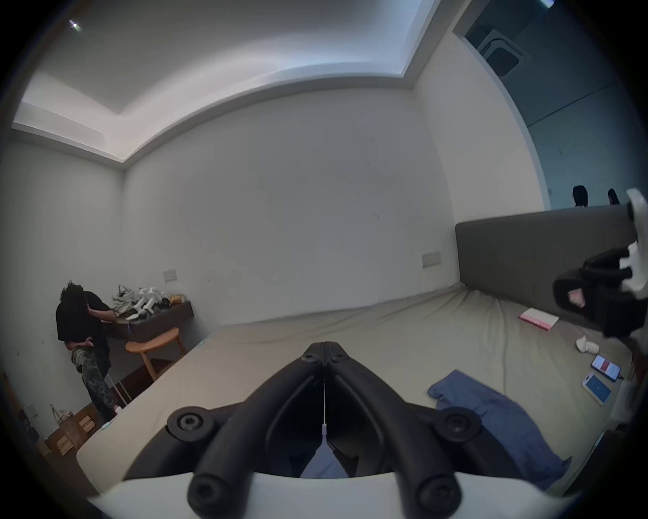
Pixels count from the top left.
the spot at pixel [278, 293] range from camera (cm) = 134.3
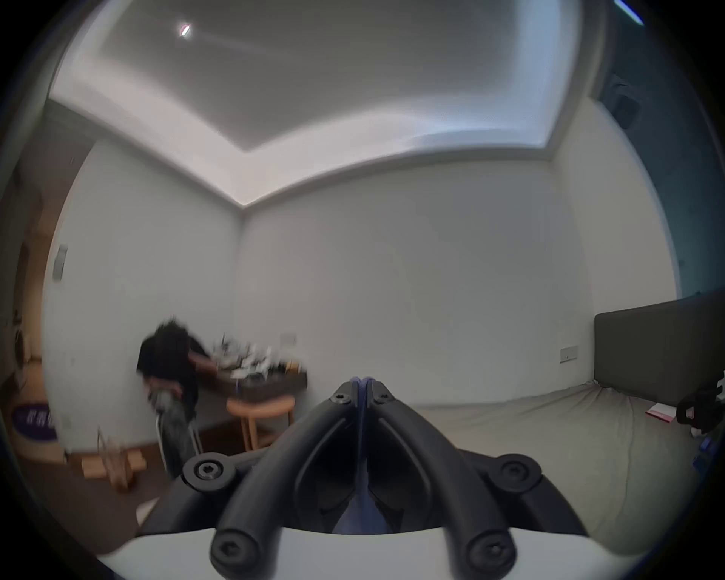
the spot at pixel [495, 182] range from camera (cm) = 136.1
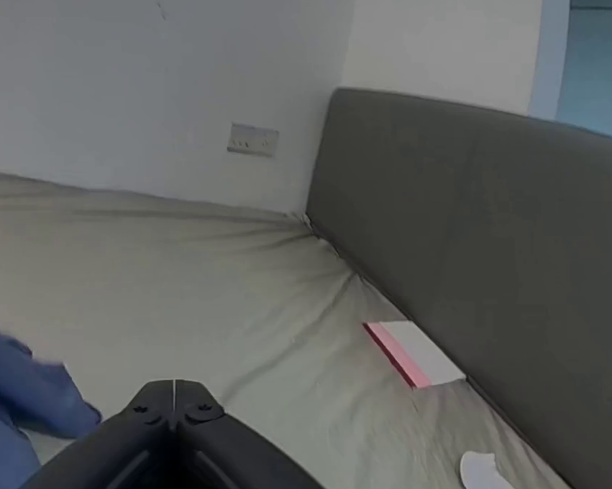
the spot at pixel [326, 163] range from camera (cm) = 140.0
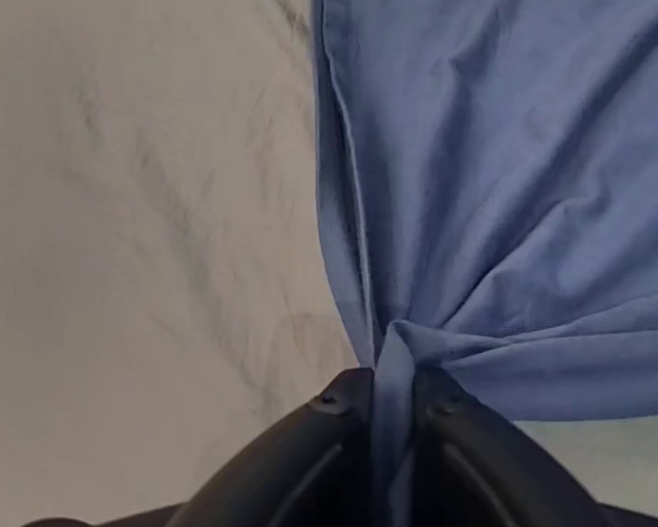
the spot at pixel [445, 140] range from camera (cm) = 20.1
